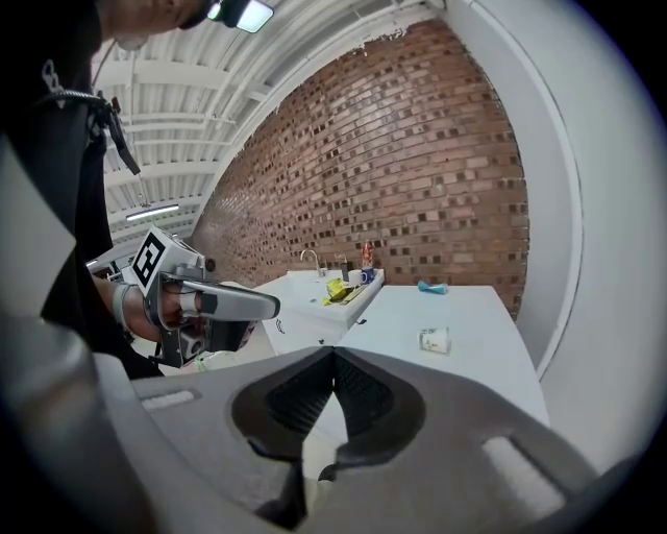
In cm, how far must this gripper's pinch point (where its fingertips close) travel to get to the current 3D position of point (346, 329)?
64.7

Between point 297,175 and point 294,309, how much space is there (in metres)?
1.068

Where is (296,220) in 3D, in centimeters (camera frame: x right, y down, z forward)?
(-33.8, -42.1, 136.0)

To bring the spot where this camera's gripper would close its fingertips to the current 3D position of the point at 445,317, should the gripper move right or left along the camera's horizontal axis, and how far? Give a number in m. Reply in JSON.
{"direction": "right", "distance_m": 0.435}

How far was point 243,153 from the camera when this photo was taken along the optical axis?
1.590 meters

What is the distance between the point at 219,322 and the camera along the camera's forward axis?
171mm

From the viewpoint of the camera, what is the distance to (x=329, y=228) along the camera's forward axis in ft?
3.866

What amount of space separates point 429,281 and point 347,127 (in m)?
1.122

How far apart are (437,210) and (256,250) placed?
196.7cm

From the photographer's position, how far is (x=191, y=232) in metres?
4.682

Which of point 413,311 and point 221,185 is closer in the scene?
point 413,311

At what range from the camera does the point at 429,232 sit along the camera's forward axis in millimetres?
790

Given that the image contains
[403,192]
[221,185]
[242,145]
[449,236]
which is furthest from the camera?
[221,185]

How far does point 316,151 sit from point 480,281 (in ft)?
4.542

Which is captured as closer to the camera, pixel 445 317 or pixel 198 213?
pixel 445 317

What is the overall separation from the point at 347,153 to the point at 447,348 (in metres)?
1.159

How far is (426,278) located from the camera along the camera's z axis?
873 mm

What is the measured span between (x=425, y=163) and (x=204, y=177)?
4.067 metres

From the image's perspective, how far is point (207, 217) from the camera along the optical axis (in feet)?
10.014

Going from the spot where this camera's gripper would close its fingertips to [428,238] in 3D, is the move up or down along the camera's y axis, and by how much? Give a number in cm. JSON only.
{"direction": "up", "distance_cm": 21.8}

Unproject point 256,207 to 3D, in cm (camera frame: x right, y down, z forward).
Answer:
(-90.2, -70.8, 167.1)

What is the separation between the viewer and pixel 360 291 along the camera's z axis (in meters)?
0.815

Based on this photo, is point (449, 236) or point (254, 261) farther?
point (254, 261)

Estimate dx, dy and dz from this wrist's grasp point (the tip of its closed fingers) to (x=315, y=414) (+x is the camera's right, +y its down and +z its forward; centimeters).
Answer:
(-0.5, 4.1, -2.7)

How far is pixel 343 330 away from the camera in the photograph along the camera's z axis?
72.3 cm

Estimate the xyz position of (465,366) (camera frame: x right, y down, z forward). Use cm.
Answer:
(34.6, 26.1, 30.5)

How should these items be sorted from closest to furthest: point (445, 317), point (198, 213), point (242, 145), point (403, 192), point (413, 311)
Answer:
1. point (445, 317)
2. point (413, 311)
3. point (403, 192)
4. point (242, 145)
5. point (198, 213)
